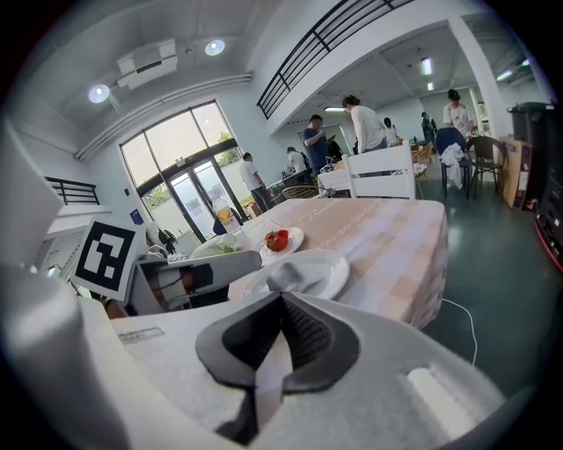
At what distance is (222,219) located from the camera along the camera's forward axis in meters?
0.531

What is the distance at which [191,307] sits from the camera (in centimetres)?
10.1

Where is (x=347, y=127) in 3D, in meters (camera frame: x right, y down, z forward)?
(2.679, -3.997, 4.422)

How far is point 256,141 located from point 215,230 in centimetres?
342.1

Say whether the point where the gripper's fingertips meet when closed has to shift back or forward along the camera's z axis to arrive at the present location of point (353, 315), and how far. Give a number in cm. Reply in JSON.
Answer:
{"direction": "back", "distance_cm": 4.3}

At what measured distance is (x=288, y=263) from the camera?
0.215 metres

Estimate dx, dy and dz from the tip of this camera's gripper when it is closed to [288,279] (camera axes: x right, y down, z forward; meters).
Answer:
(0.016, 0.026, 0.079)

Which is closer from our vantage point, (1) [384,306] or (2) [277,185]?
(1) [384,306]

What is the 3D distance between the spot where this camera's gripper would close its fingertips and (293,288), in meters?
0.075

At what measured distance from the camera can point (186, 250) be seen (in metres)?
3.174

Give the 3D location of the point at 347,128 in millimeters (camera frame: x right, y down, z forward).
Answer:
(2677, -3958, 4432)

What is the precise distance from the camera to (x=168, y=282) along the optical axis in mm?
90

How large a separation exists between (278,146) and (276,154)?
30.0cm

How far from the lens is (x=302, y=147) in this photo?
443.3cm

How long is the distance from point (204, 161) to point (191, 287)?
448.1cm

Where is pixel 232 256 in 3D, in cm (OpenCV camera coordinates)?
(-5.2, 3.3, 13.3)

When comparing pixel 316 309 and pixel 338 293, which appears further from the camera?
pixel 338 293

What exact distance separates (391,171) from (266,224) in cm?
60.0

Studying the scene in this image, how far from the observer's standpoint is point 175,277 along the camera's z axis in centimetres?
9.4

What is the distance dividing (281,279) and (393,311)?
0.147 meters

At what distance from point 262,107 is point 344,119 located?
10.965ft

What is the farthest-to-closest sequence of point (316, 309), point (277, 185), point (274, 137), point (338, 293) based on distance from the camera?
point (274, 137), point (277, 185), point (338, 293), point (316, 309)

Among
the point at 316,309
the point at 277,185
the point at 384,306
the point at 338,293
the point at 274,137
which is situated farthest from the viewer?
the point at 274,137

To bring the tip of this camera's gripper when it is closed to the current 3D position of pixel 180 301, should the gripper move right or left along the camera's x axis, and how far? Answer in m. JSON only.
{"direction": "left", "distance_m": 0.086}

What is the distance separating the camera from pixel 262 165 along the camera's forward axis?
3.927m

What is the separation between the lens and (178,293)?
0.093 m
